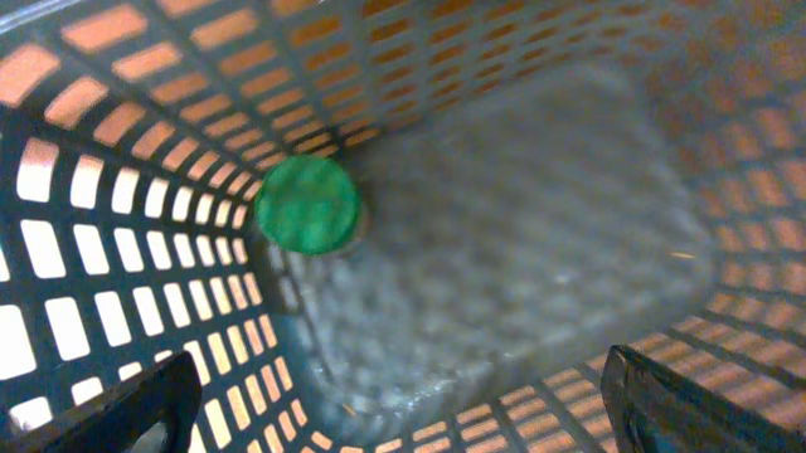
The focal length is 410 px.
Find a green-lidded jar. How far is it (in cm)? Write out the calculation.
Pixel: (309, 206)
Endpoints: (258, 222), (356, 189)
Apparent span = √((356 − 258)² + (222 − 189)²) = 103 px
Actual span ≈ 6.8 cm
Distance = focal length × actual span ÷ apparent span = 410 × 6.8 ÷ 103 = 27.1 cm
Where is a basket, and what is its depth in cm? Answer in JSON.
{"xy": [166, 93], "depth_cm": 20.5}
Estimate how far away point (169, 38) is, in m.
0.175
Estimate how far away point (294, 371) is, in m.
0.328
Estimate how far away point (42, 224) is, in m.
0.172
